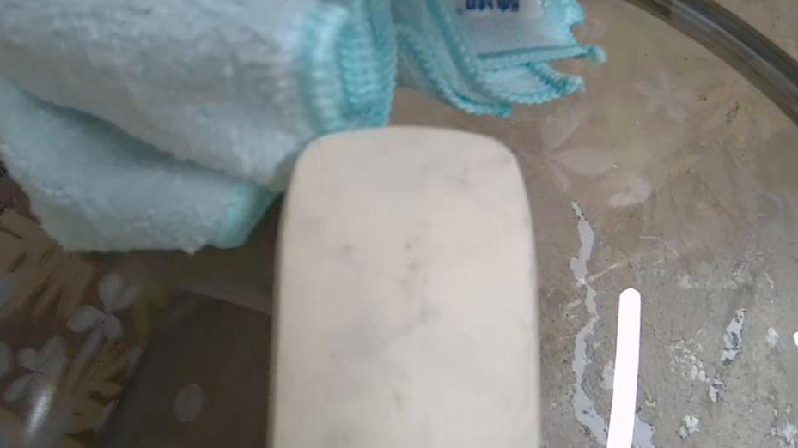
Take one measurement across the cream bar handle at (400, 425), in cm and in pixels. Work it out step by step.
Physical size ≈ 3.7 cm
Edges: (269, 425), (540, 425)
Apparent size = 540 − 269 = 271 px
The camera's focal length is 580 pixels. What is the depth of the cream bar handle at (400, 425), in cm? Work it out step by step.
Distance = focal length × physical size / apparent size = 580 × 3.7 / 271 = 7.9 cm
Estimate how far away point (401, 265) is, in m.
0.082
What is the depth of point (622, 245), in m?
0.374
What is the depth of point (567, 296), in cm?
36.6
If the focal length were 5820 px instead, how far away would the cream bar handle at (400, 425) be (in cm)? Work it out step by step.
Distance = focal length × physical size / apparent size = 5820 × 3.7 / 271 = 79.5 cm
